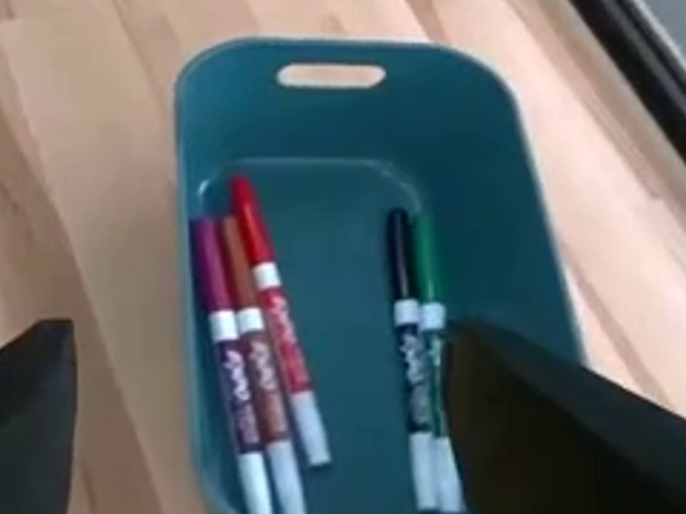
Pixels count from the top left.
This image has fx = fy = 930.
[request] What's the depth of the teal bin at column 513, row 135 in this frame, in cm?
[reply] 40.0
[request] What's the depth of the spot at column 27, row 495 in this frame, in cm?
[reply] 8.0
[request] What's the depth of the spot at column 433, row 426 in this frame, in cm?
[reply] 40.5
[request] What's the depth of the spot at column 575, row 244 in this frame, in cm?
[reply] 48.0
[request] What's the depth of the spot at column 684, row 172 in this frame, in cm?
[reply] 51.8
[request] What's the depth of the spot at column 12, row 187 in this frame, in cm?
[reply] 41.4
